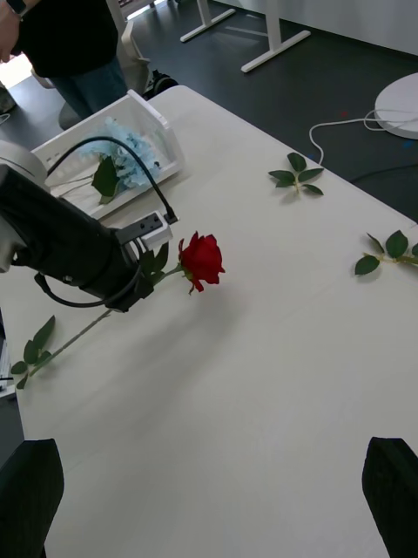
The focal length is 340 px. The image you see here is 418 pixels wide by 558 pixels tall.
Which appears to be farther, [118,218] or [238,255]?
[118,218]

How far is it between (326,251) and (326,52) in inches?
96.83

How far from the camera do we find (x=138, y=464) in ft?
1.567

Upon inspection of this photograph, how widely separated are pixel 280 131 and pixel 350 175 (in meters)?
0.585

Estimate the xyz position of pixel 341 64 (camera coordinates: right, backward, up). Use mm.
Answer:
(908, -2241, 1425)

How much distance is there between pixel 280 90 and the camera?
229.6cm

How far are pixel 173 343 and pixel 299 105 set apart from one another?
2071 millimetres

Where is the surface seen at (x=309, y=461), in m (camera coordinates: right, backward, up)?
(0.130, -0.420, -0.224)

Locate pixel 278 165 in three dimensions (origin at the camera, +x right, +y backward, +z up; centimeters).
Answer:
(16.0, -74.3, 25.0)

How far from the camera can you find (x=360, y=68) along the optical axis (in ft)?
7.056

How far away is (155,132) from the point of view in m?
0.841

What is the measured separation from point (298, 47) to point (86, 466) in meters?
3.004

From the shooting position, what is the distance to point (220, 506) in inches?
16.53

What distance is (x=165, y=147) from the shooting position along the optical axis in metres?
0.825

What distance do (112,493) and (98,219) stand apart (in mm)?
577

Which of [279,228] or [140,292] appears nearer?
[140,292]

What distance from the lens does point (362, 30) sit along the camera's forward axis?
2207mm

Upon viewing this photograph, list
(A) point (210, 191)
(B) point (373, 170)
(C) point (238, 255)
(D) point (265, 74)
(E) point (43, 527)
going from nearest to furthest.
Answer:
(E) point (43, 527)
(C) point (238, 255)
(A) point (210, 191)
(B) point (373, 170)
(D) point (265, 74)

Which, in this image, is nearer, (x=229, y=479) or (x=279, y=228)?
(x=229, y=479)

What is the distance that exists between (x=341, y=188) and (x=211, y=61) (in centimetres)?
276.7

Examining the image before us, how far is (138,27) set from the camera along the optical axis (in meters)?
3.900

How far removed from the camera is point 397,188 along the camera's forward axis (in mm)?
1559

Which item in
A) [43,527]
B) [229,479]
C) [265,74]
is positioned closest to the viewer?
[43,527]
